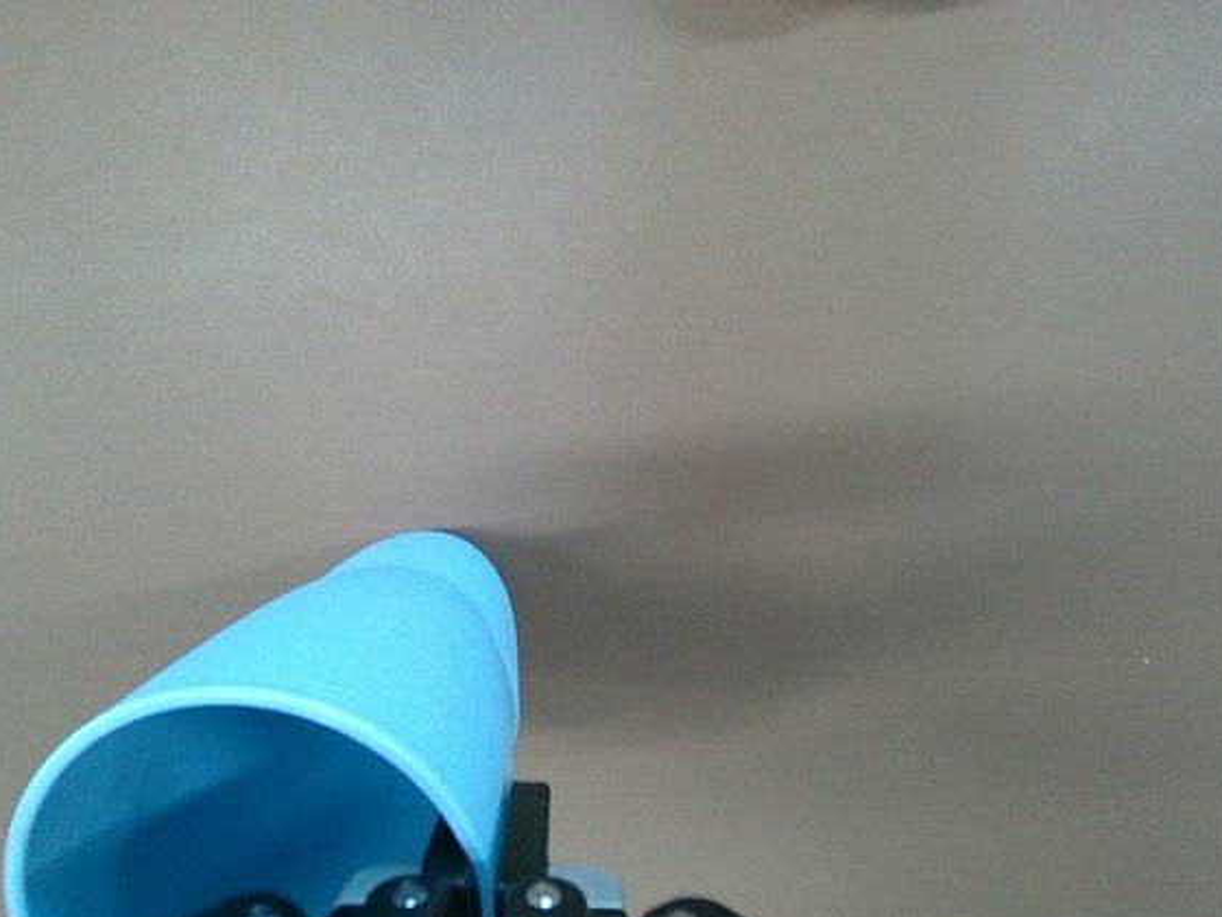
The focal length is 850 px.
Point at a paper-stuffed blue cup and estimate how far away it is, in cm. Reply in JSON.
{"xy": [293, 758], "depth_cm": 20.6}
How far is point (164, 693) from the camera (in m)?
0.121
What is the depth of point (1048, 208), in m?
0.306
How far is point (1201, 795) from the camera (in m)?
0.360
